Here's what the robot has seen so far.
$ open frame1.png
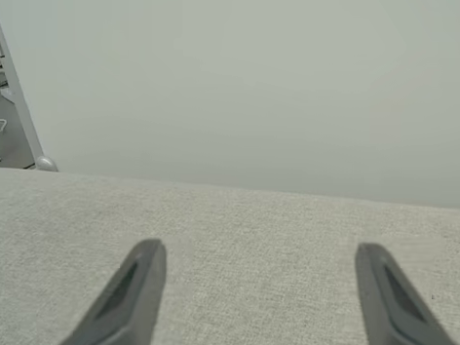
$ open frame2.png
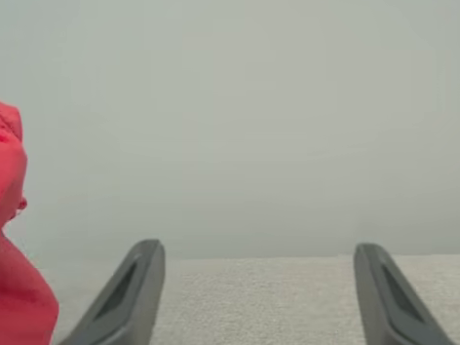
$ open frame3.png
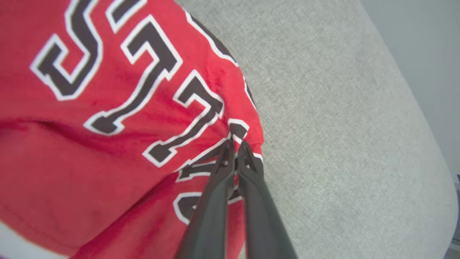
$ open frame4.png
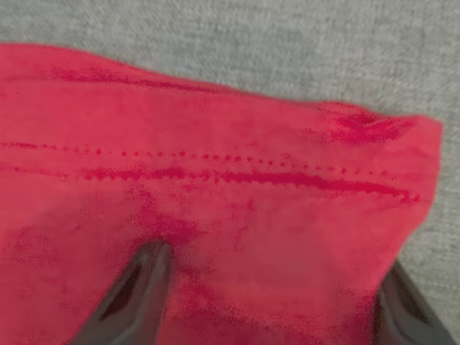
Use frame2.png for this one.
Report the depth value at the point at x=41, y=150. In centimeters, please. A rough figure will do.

72 cm.

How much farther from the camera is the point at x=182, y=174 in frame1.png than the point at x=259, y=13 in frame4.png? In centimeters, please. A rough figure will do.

61 cm.

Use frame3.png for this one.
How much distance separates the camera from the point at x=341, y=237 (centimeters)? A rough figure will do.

17 cm.

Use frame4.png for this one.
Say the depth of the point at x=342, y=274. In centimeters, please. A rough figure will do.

10 cm.

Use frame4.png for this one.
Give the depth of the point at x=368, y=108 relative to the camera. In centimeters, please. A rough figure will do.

11 cm.

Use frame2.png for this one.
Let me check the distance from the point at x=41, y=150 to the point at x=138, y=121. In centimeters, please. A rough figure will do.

18 cm.

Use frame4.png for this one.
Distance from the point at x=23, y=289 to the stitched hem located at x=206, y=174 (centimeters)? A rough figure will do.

5 cm.

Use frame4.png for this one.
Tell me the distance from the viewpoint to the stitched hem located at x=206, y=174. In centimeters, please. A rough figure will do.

10 cm.

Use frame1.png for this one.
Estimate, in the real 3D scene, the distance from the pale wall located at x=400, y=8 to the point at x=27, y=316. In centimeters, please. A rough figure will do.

45 cm.

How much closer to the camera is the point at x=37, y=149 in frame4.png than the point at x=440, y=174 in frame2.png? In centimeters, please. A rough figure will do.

43 cm.

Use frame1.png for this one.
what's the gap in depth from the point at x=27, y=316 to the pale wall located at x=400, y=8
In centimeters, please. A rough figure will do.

20 cm.

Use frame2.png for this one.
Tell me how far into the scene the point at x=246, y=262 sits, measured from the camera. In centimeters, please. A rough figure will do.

42 cm.

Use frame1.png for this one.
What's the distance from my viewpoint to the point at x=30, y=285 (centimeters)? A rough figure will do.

33 cm.

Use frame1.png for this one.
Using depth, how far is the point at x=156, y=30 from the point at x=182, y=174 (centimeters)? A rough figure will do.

21 cm.

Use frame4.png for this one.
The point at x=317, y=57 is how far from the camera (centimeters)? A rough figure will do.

11 cm.

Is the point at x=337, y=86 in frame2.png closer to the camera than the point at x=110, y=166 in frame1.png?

Yes.

